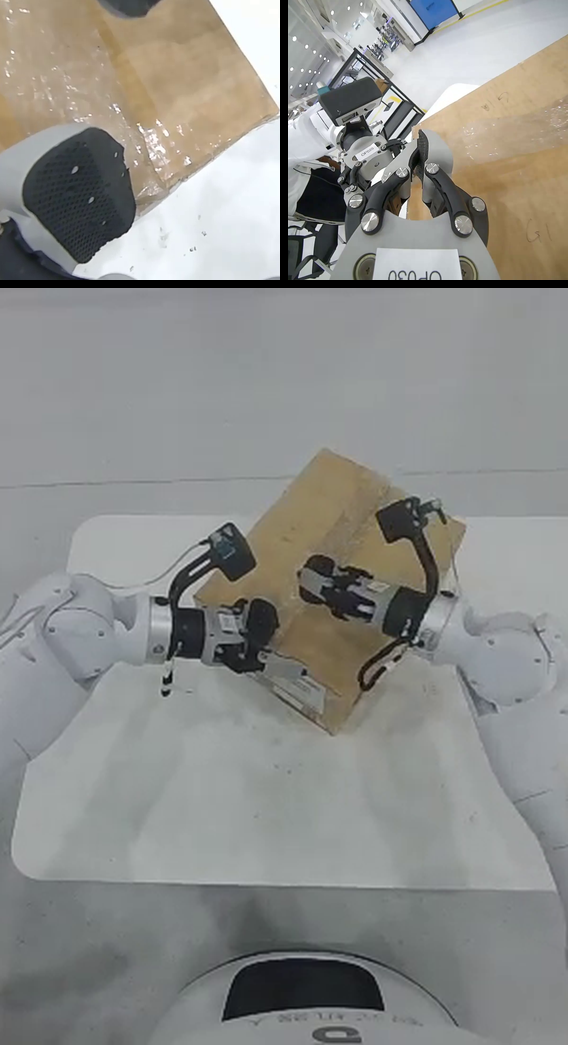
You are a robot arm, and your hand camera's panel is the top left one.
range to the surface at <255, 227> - 13.1 inches
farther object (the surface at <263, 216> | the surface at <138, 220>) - the surface at <263, 216>
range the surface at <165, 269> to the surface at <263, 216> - 5.5 inches
